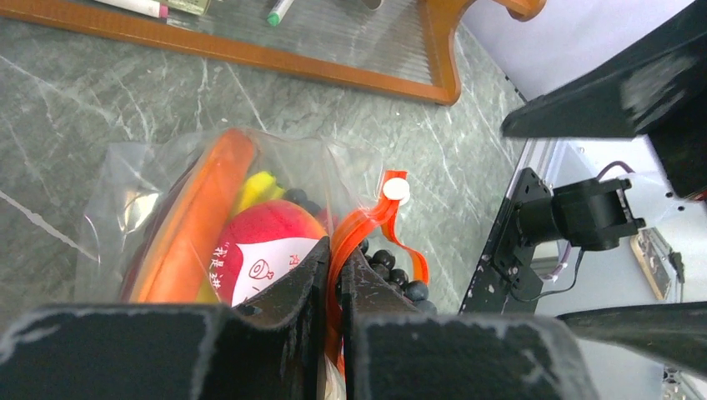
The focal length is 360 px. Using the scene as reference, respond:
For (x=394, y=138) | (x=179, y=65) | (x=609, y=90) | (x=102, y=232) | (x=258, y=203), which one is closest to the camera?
(x=609, y=90)

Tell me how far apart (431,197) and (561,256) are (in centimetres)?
27.9

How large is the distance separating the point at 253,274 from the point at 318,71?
26.5 centimetres

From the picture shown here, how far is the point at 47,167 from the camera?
268mm

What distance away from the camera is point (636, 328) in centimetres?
11.4

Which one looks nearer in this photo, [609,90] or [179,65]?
[609,90]

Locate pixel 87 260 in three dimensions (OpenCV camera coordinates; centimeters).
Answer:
(-19.9, 4.4, 26.7)

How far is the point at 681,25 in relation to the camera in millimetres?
136

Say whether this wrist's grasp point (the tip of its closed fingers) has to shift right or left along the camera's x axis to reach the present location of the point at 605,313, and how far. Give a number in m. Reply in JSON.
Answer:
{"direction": "right", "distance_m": 0.092}

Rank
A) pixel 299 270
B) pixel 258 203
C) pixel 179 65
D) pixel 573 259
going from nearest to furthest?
1. pixel 299 270
2. pixel 258 203
3. pixel 179 65
4. pixel 573 259

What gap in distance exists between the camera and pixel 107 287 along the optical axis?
10.60 inches

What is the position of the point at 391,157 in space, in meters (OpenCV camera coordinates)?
(0.048, -0.055, 0.448)

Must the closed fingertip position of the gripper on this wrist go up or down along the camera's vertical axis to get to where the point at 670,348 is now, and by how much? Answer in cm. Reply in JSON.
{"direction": "down", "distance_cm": 3.2}

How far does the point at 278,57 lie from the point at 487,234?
0.357 metres

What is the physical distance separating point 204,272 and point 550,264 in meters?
0.532

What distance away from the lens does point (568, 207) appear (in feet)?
1.483

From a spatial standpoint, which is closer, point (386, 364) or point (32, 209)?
point (386, 364)

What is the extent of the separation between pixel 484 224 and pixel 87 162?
46.1 centimetres

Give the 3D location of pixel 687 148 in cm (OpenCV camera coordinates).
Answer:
(15.4, -2.5, 16.3)

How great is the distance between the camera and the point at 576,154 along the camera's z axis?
700 millimetres

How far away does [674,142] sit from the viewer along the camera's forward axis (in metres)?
0.168

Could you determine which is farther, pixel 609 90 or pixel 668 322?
pixel 609 90

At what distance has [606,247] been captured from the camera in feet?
1.409

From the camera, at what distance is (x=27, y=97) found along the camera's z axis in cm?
27.2

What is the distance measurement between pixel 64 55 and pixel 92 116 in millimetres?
55

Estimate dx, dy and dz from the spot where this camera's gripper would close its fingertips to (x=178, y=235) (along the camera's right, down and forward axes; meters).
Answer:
(-0.093, 0.001, 0.054)

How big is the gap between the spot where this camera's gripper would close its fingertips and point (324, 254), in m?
0.029
